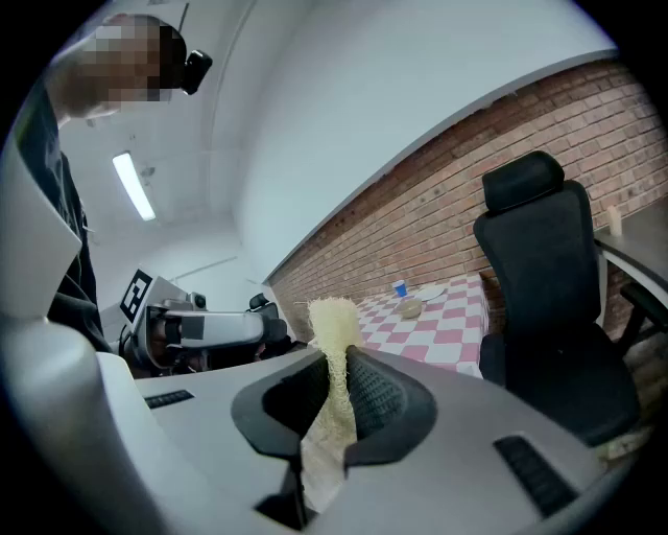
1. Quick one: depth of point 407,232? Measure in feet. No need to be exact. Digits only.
3
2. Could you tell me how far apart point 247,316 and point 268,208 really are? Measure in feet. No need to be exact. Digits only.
6
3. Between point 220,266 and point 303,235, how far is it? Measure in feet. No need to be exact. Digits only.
8
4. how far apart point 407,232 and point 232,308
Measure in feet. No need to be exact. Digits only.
11
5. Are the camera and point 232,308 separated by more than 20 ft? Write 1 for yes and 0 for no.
0
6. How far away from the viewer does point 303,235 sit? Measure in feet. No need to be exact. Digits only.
5
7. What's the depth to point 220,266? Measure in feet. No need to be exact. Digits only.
9
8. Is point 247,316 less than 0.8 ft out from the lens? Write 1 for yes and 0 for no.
1
